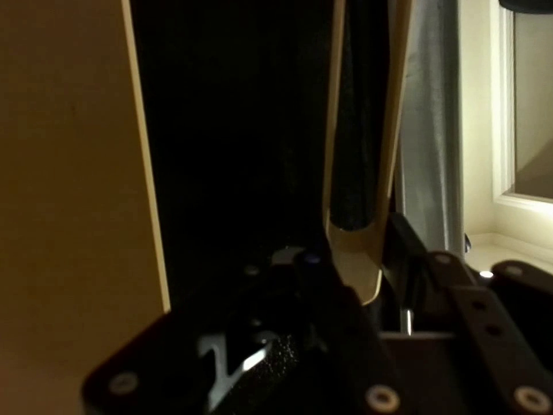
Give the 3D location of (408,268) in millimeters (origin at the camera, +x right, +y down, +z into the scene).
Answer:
(43, 20, 139)

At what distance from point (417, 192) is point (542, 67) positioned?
10.602 ft

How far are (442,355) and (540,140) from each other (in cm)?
311.2

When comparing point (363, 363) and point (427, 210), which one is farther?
point (427, 210)

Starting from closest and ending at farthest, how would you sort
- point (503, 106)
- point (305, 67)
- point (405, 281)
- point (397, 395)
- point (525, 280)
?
point (397, 395), point (525, 280), point (405, 281), point (305, 67), point (503, 106)

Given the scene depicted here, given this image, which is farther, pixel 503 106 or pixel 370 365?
pixel 503 106

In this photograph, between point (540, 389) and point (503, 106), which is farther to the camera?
point (503, 106)

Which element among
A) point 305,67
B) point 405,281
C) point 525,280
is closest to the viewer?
point 525,280

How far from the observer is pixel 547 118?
268.1 centimetres

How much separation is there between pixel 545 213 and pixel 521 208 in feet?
0.511

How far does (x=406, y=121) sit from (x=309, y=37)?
0.214ft

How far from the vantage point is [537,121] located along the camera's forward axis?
2.739 m

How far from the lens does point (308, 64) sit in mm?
212

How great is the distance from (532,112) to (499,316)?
10.562 feet

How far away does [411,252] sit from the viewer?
137 mm

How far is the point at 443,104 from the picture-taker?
0.223 metres

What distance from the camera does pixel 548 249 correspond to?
2583 mm

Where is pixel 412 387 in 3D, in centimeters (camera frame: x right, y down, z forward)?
(2.6, 3.5, 8.1)

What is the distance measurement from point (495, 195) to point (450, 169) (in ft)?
9.753

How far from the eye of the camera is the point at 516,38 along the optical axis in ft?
10.101

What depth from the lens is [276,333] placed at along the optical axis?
12.4 centimetres

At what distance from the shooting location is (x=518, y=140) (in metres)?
2.831

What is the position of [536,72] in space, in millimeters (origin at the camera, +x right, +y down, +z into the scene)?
(1751, -910, 2836)
